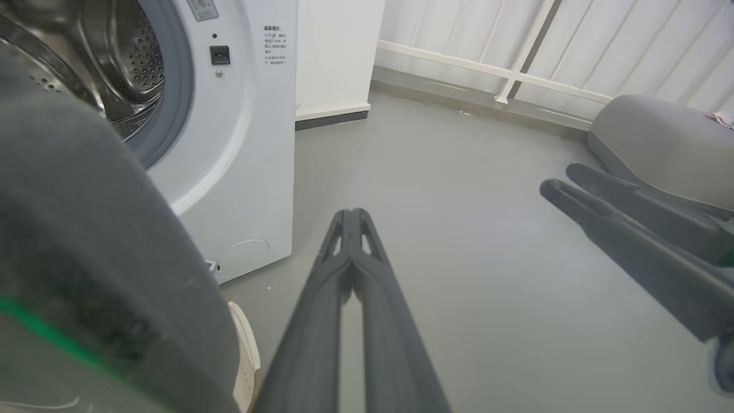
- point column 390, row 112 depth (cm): 142.9
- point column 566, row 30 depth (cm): 122.4
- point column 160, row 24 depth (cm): 29.5
